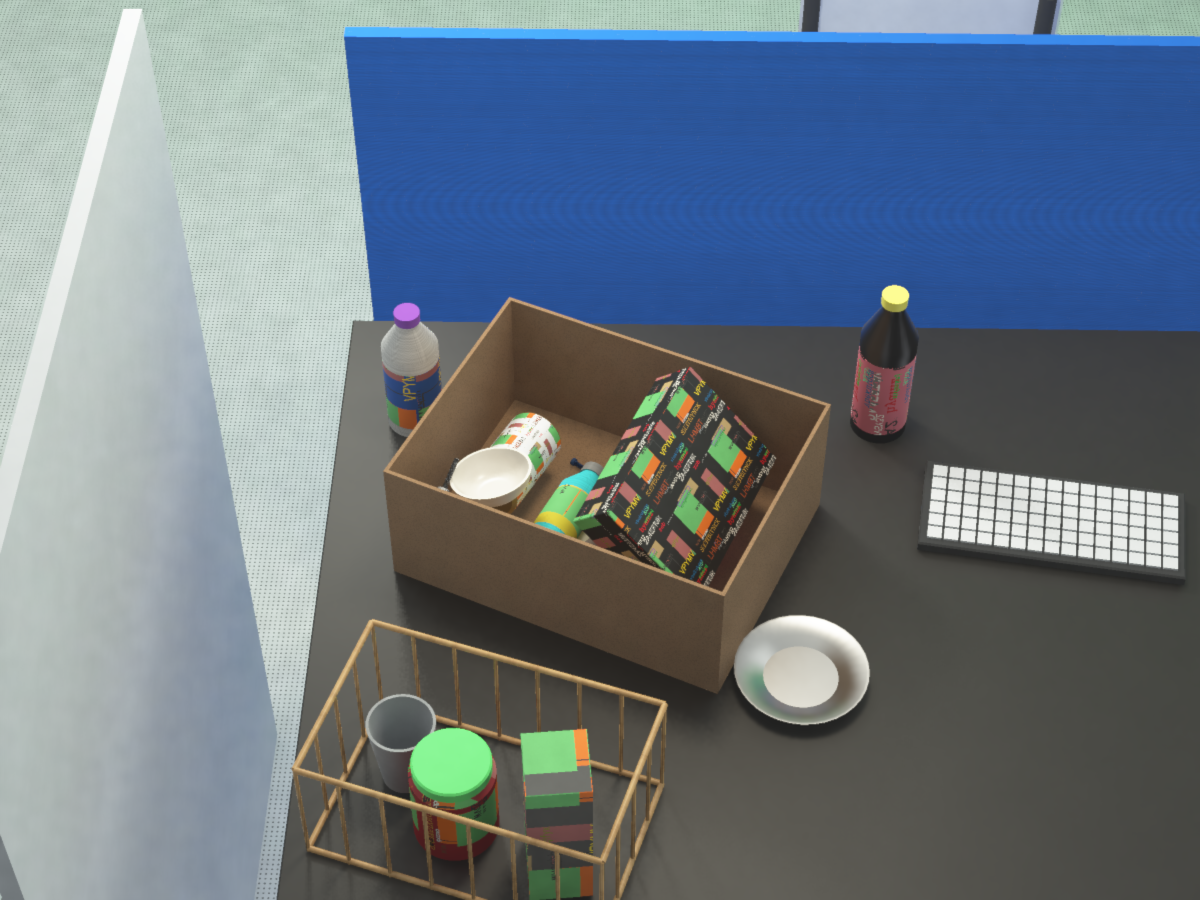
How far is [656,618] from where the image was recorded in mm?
2331

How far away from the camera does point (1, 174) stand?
4.364 m

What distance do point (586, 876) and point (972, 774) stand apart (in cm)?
43.3

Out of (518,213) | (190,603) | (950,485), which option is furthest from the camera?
(518,213)

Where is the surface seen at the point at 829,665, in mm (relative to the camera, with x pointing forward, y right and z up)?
(2398, 251, -235)

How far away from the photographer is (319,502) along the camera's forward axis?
378.5 cm

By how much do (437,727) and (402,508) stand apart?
0.242 metres

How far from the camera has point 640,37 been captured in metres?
2.720

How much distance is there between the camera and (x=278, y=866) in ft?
10.821

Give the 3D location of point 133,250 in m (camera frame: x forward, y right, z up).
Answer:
(2.404, -0.511, 0.219)

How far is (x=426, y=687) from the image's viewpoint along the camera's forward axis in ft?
7.817

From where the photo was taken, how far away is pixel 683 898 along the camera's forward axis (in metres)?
2.207

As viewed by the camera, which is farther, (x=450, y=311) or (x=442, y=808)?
(x=450, y=311)

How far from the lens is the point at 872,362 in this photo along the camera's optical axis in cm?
253.3

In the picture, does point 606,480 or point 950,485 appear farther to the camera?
point 950,485

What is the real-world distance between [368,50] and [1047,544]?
1030mm

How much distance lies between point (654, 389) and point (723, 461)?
0.113 meters

